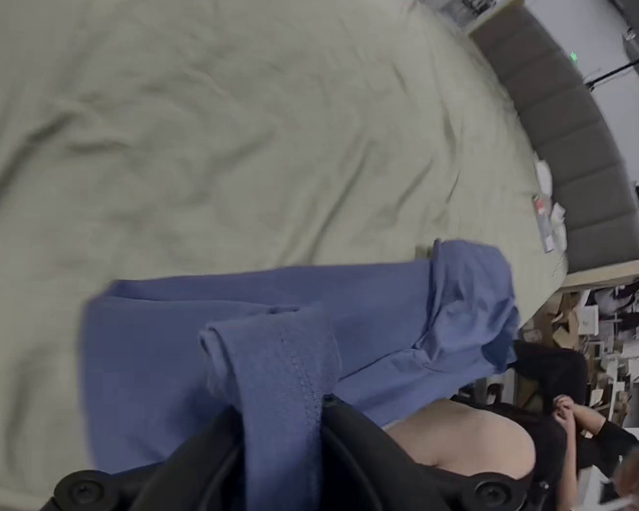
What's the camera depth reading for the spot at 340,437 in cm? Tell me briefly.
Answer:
I'd estimate 6.3cm.
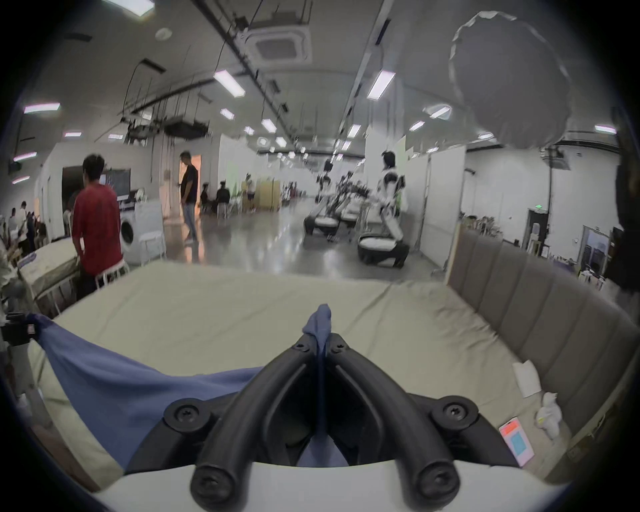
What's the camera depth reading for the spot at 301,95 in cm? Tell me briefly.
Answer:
I'd estimate 565.5cm.
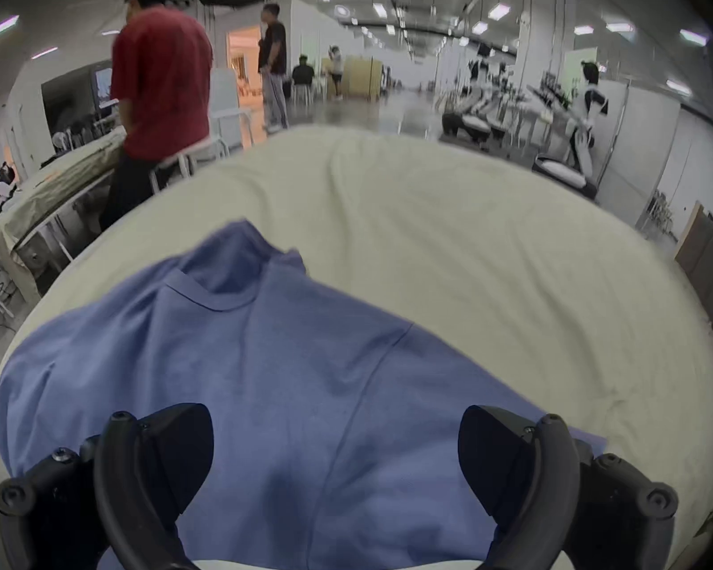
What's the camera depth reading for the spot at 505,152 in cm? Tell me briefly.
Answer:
I'd estimate 303.4cm.
